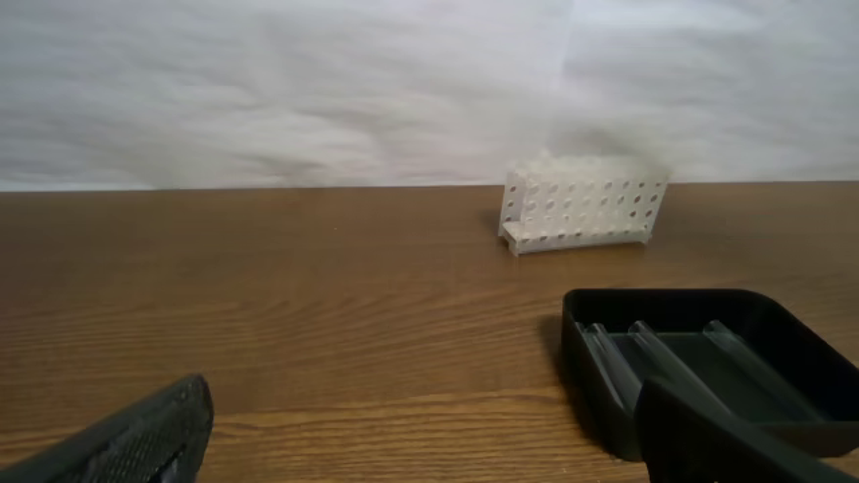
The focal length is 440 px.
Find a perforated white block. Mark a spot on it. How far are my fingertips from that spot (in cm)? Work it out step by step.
Where the fingertips would meet: at (421, 403), depth ~ 9.7 cm
Perforated white block: at (583, 201), depth ~ 47.5 cm
Forward = object depth - fingertip depth = 47.5 - 9.7 = 37.8 cm
Right of the fingertips ~ 17.7 cm
Down from the fingertips ~ -8.1 cm
Distance = sqrt(forward**2 + right**2 + down**2) = sqrt(37.8**2 + 17.7**2 + (-8.1)**2) = 42.5 cm
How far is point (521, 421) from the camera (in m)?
0.297
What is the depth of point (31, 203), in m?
0.542
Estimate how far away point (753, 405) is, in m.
0.316
